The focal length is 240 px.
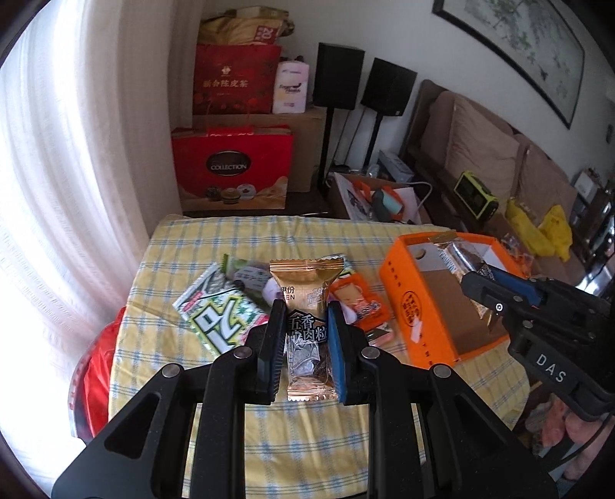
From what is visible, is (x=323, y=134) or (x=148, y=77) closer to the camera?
(x=148, y=77)

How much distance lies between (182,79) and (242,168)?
0.304 m

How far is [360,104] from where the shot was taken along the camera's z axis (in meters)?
0.885

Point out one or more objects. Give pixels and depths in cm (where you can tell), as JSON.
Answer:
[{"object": "orange box", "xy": [400, 276], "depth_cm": 28.3}, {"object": "sofa", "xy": [481, 146], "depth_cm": 74.3}, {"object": "gold snack packet", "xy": [306, 296], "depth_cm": 11.3}, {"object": "checked tablecloth", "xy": [185, 246], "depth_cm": 32.7}, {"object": "white curtain", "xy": [77, 154]}]

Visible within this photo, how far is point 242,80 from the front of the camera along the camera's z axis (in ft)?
1.598

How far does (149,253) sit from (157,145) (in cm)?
20.6

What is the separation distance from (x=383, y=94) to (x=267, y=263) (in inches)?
31.66

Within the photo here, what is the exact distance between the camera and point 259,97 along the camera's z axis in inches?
21.17

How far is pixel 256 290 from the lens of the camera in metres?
0.278

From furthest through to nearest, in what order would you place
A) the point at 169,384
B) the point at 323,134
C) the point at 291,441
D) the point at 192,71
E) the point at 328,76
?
the point at 323,134 → the point at 328,76 → the point at 192,71 → the point at 291,441 → the point at 169,384

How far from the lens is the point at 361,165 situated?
109.3 centimetres

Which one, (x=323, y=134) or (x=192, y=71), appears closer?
(x=192, y=71)

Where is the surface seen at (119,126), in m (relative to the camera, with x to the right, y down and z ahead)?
(-0.242, -0.158, 0.207)

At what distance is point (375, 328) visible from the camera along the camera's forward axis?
26.2 cm

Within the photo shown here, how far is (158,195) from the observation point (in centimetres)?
39.4

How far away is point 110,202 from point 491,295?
1.368ft

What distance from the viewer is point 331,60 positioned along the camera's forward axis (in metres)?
0.549

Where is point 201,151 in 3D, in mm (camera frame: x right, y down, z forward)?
(-256, -236, 512)
